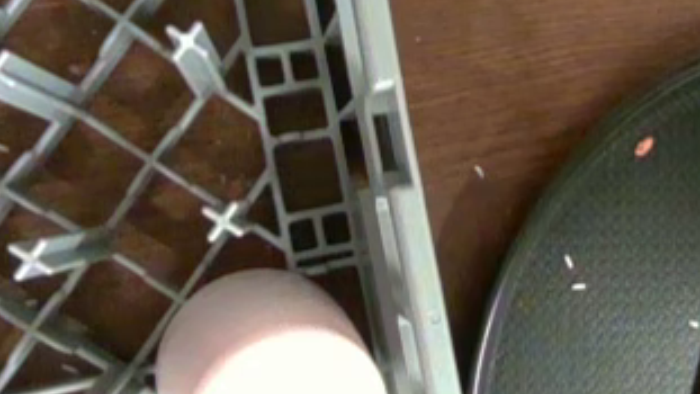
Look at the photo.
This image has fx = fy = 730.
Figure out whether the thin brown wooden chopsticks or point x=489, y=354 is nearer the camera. I'd need a view that shows the thin brown wooden chopsticks, and this one doesn't.
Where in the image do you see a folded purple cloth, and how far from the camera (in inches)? I don't see any folded purple cloth in this image.
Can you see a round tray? yes
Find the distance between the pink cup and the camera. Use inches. That's 8.2 inches.
